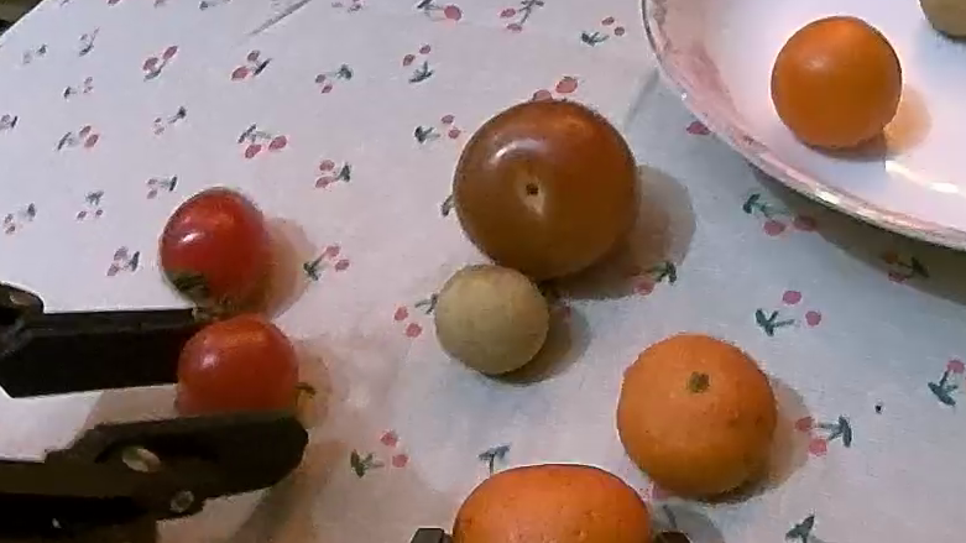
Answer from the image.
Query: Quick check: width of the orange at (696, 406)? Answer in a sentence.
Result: Measured across, the orange at (696, 406) comes to 3.1 centimetres.
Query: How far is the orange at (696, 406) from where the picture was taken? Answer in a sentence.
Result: Measured from the camera, the orange at (696, 406) is 17.1 centimetres away.
